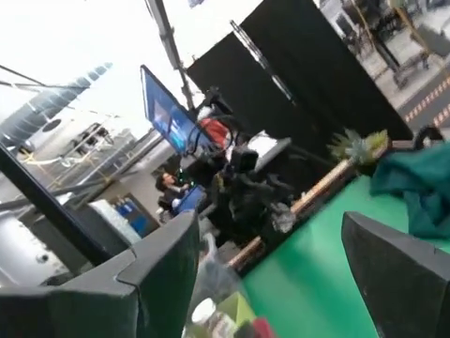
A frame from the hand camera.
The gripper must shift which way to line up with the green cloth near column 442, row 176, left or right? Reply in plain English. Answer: The green cloth near column 442, row 176 lies to the gripper's right.
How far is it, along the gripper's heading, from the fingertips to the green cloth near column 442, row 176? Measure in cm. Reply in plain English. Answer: Depth-wise, along the approach, the green cloth near column 442, row 176 lies in front of the fingers by 31.1 cm.
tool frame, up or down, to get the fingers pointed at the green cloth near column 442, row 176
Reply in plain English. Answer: For pointing at the green cloth near column 442, row 176, the required vertical shift in the gripper frame is down.
